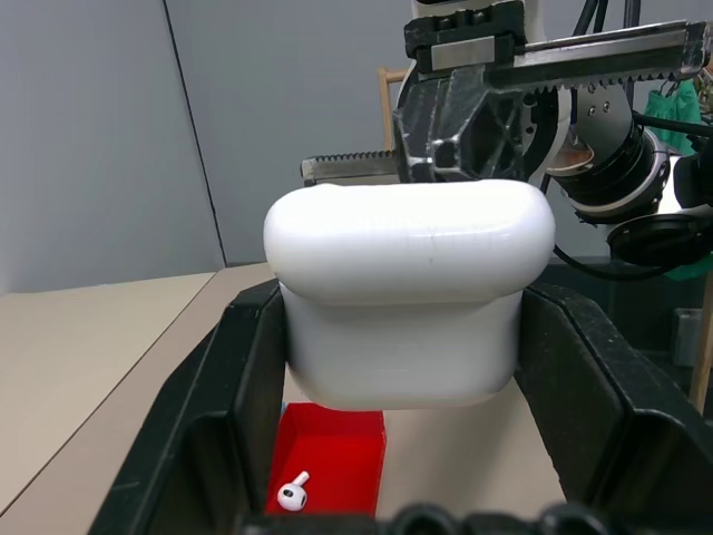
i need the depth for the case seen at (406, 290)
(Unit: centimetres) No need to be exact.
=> 7 cm
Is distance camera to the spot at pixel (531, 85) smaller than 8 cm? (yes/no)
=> no
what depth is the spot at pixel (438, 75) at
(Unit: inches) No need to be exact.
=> 5 in
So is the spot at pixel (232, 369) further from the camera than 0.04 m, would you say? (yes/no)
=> yes
